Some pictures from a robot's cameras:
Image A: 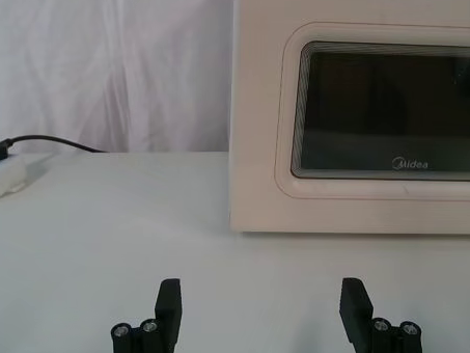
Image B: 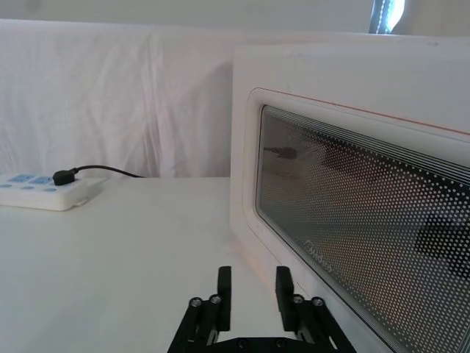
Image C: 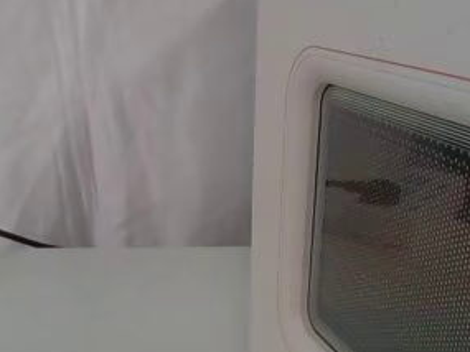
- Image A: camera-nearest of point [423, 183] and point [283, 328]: Point [283, 328].
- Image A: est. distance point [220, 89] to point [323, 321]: 427 millimeters.
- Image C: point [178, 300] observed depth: 517 millimeters.
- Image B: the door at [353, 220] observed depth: 209 millimeters.
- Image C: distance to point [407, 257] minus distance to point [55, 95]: -391 millimeters.
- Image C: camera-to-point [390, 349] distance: 276 millimeters.
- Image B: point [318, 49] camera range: 212 millimeters.
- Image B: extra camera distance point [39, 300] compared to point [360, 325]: 95 millimeters.
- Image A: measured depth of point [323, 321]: 319 millimeters.
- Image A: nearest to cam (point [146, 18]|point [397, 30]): Point [397, 30].
